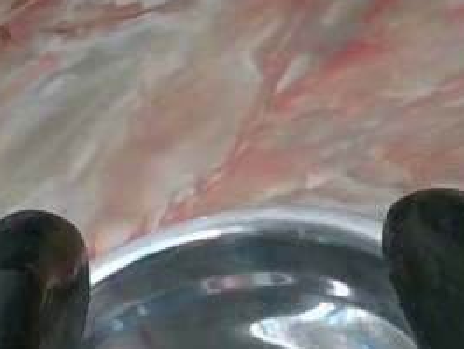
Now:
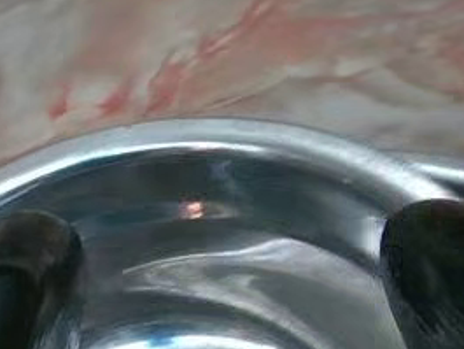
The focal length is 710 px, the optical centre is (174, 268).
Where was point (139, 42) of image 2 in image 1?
[148, 191]
